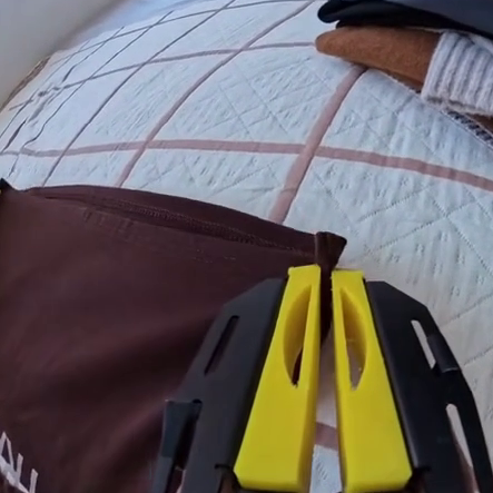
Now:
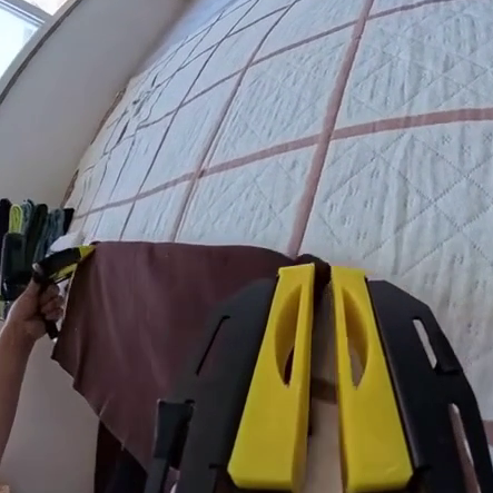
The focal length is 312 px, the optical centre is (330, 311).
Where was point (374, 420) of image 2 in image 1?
moved
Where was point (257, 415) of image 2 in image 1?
moved
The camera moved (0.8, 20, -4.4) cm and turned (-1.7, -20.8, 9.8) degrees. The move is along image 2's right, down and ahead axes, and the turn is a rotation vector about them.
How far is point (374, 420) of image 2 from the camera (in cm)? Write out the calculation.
In image 1: it moved, so can't triangulate
Depth ≈ 7.1 cm
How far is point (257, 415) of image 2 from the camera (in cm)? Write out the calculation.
In image 1: it moved, so can't triangulate
Depth ≈ 7.0 cm
